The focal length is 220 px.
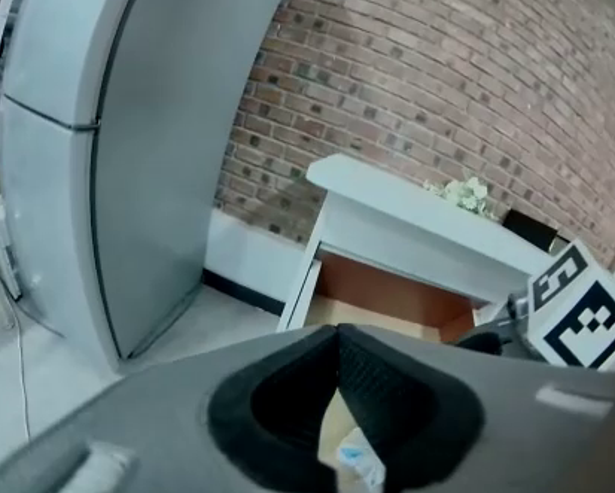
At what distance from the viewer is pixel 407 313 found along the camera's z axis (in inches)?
15.25

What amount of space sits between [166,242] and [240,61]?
0.589 m

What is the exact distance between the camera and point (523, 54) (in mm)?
429

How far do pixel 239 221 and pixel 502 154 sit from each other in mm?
1094

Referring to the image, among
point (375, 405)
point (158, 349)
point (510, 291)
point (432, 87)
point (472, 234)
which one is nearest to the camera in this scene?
point (375, 405)

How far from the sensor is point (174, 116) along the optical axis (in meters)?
0.446

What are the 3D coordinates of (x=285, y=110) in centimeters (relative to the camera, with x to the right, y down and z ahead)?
(-9.0, -47.8, 71.8)

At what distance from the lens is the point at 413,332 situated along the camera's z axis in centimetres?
39.7

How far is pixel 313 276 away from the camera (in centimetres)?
31.3

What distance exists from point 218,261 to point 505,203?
125.9 centimetres

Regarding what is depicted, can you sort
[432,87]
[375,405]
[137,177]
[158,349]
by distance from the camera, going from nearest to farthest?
[375,405]
[137,177]
[432,87]
[158,349]

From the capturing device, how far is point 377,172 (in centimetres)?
74.8

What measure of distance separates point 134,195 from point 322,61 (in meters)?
0.699

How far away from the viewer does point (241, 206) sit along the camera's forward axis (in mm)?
902

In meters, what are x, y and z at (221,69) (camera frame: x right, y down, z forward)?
(-0.250, -0.468, 0.492)

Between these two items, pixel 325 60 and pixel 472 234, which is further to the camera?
pixel 325 60

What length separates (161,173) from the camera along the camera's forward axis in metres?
0.502

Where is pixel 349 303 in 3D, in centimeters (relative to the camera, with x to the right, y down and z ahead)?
(7.5, 10.5, 40.6)

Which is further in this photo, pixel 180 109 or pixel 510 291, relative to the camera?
pixel 180 109

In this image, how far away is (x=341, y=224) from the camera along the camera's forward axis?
274 millimetres

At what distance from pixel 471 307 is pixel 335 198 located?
0.304 metres

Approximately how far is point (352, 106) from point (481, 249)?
68.2 cm

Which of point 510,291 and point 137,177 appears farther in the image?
point 137,177
